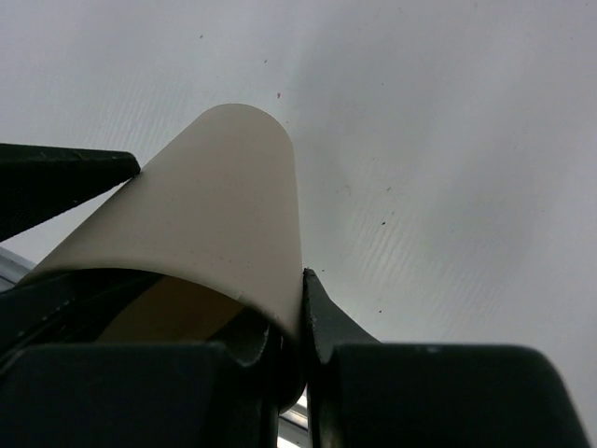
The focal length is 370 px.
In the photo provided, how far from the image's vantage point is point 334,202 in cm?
27.2

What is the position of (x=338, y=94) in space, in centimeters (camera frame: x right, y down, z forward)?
(3.0, -9.4, 26.2)

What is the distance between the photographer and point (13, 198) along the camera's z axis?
9.8 centimetres

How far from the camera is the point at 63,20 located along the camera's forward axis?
27.6 centimetres

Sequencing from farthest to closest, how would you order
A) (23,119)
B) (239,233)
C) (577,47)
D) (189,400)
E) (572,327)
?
(23,119) > (572,327) > (577,47) > (239,233) > (189,400)

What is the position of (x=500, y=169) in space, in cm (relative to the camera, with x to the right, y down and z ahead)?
(14.5, -3.9, 25.7)

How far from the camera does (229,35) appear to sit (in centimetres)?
26.5

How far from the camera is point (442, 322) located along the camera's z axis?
0.900 ft

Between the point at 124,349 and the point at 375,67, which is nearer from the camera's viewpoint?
the point at 124,349

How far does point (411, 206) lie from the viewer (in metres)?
0.266

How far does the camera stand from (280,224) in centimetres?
11.7

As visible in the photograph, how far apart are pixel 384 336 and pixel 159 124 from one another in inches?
9.35

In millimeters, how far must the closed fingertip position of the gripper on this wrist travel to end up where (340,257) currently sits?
132

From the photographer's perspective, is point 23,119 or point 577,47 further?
point 23,119

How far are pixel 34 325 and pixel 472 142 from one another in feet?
0.877

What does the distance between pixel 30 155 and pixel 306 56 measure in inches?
8.33

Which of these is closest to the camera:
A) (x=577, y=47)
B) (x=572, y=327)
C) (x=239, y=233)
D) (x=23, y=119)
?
(x=239, y=233)

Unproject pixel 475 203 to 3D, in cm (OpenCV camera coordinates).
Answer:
(12.9, -1.5, 26.1)

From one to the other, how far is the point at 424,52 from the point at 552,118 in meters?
0.099

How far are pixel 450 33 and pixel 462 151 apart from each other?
8.2 cm

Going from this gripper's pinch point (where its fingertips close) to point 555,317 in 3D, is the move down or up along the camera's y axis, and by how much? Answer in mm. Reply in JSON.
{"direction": "down", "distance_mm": 47}

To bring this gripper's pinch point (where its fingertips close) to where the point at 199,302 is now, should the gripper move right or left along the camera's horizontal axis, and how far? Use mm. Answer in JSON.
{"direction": "left", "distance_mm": 38}

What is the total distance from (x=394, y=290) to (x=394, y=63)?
16.5 centimetres

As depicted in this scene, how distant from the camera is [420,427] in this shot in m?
0.030

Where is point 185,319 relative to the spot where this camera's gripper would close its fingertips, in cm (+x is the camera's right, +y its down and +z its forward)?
(-4.2, 1.6, -0.7)

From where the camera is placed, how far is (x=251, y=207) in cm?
11.0

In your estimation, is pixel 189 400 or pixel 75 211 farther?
pixel 75 211
